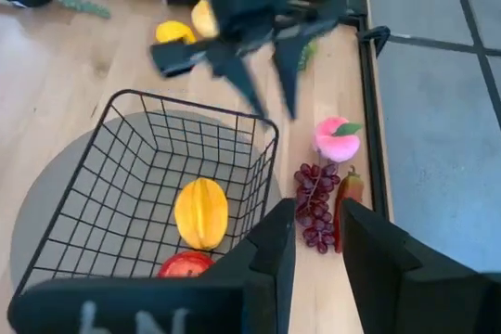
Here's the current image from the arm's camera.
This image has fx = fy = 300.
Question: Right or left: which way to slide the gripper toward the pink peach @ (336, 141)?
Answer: Right.

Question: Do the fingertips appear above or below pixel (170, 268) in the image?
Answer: Above.

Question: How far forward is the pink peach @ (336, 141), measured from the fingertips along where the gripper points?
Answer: 365 millimeters.

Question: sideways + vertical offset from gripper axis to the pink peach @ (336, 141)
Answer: 69 millimeters to the right / 74 millimeters down.

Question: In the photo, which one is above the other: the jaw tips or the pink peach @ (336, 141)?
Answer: The pink peach @ (336, 141).

